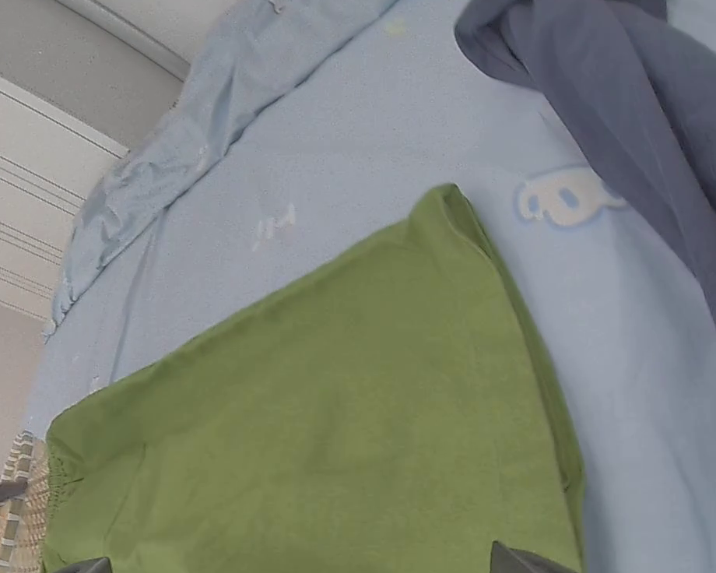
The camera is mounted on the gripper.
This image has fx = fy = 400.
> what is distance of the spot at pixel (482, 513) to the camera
0.121 m.
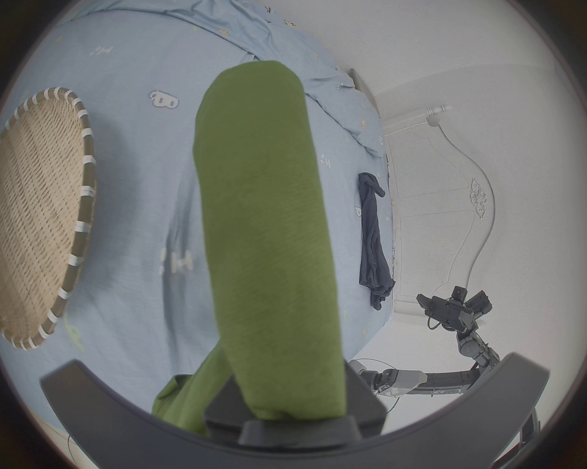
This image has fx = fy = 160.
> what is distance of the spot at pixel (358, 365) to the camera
0.475 m.
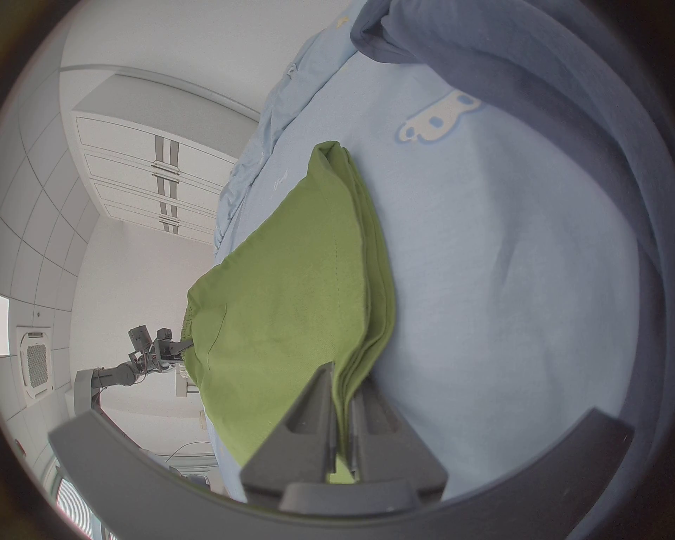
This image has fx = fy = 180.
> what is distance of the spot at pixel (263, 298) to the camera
0.158 m.
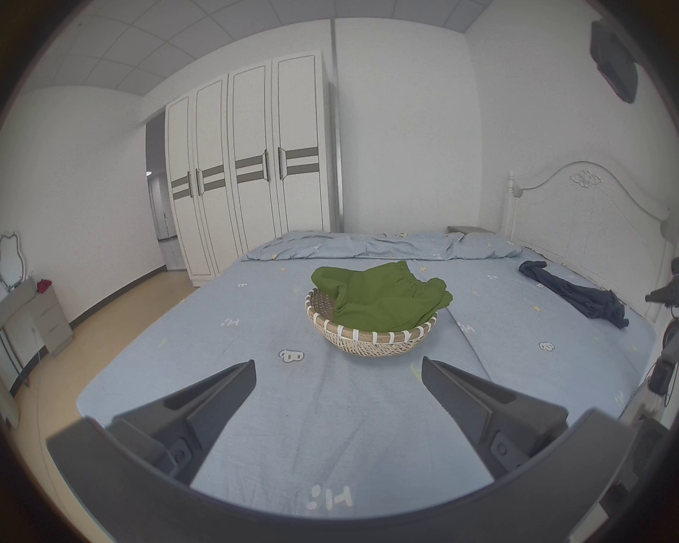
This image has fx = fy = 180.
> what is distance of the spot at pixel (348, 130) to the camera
1.509 m.
